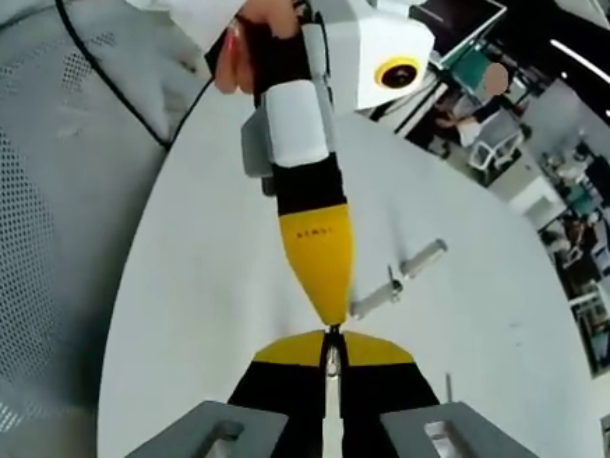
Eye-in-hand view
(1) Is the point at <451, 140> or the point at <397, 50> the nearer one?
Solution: The point at <397, 50>.
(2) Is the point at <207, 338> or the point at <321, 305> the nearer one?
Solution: The point at <321, 305>.
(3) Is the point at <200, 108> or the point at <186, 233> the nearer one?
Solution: The point at <186, 233>.
